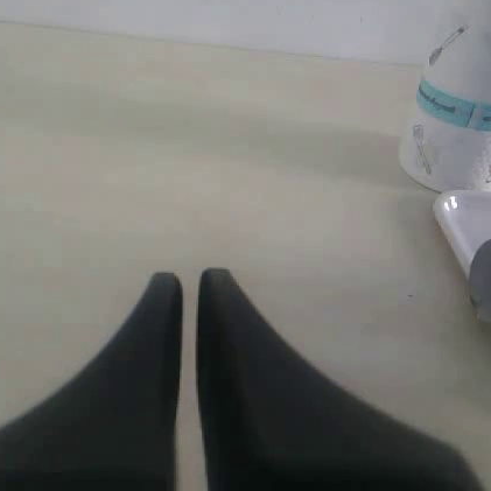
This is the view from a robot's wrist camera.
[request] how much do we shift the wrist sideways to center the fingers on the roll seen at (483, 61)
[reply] The left-right offset of the roll seen at (483, 61) with respect to the end effector is 19.6 centimeters right.
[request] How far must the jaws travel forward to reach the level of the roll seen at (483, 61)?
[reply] The roll seen at (483, 61) lies ahead of the gripper tips, along the gripper axis, by 29.5 centimeters.
